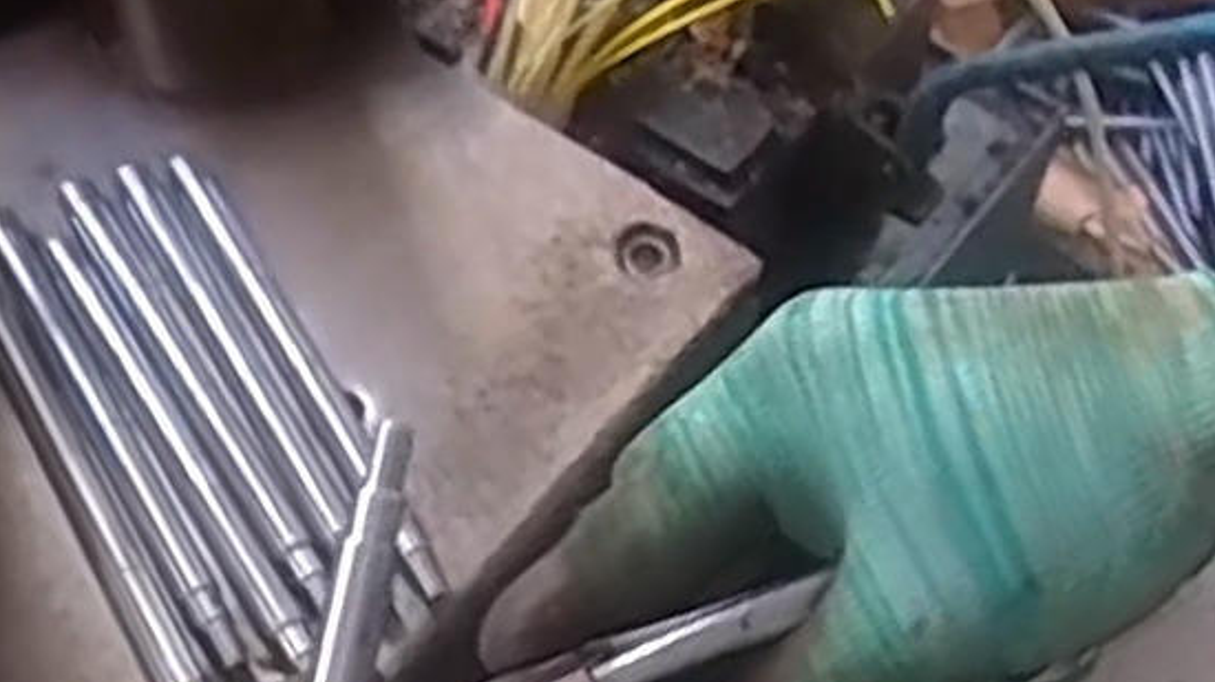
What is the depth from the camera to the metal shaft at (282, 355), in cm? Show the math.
Edge pixels: (122, 184), (423, 610)
True size parallel to the image plane ~ 14.6 cm
Apparent size = sqrt((423 - 122)**2 + (610 - 184)**2) = 522 px
Focal length ~ 1730 px
Distance from the camera = focal length * true size / apparent size = 1730 * 14.6 / 522 = 48.4 cm
